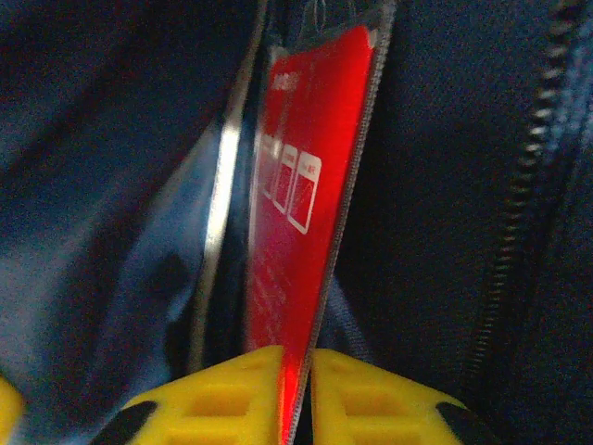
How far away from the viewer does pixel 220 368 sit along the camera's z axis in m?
0.077

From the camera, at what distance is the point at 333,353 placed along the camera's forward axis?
85mm

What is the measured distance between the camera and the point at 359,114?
3.27 inches

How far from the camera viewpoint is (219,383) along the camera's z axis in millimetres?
71

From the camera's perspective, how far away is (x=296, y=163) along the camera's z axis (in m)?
0.113

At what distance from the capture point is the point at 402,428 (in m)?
0.058

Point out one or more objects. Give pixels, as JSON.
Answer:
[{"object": "zipper", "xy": [519, 214]}]

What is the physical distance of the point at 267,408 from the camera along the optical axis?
0.206 feet

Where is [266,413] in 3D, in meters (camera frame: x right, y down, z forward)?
(-0.005, 0.032, 0.061)

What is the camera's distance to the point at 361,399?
0.071 meters

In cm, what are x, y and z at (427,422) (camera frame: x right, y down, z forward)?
(2.1, 3.2, 5.8)
